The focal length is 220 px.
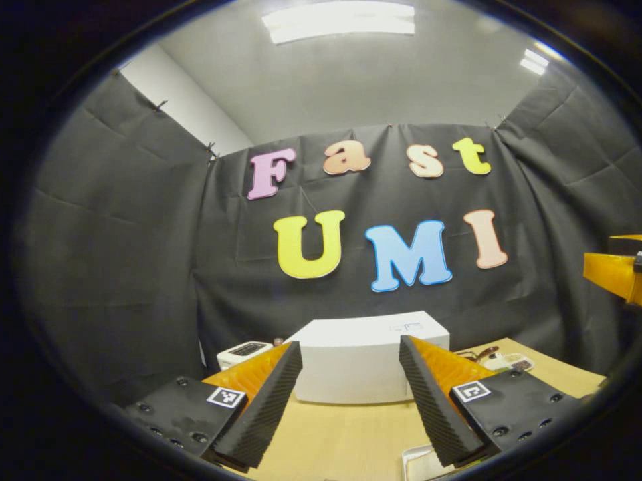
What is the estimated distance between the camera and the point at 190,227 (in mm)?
1076

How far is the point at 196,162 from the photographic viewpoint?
1.16 m

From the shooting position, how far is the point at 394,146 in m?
1.04

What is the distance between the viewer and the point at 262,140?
8.991 feet

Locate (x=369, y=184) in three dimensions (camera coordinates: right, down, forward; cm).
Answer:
(23.4, -31.9, 100.3)

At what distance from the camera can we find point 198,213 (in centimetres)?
116.3

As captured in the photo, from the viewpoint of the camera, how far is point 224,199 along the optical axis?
3.879 feet

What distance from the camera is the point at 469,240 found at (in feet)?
2.64

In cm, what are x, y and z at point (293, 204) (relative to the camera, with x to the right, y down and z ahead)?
(-14.1, -21.1, 107.3)

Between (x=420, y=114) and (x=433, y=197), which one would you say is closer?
(x=433, y=197)

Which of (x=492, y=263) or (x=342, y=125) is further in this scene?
(x=342, y=125)

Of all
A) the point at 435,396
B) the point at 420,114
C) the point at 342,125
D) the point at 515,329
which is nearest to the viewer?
the point at 435,396

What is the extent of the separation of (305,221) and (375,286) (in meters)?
0.47

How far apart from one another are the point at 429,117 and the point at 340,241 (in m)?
2.29

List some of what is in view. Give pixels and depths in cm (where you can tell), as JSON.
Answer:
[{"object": "white dish", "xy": [415, 463]}, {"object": "wooden table", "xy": [345, 441]}, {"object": "white toaster", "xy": [242, 353], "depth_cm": 62.8}, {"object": "white microwave oven", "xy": [358, 364], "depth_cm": 44.9}]

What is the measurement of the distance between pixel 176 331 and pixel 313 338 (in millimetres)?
764

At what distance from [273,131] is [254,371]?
311.1 cm

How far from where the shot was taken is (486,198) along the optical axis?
2.752 ft
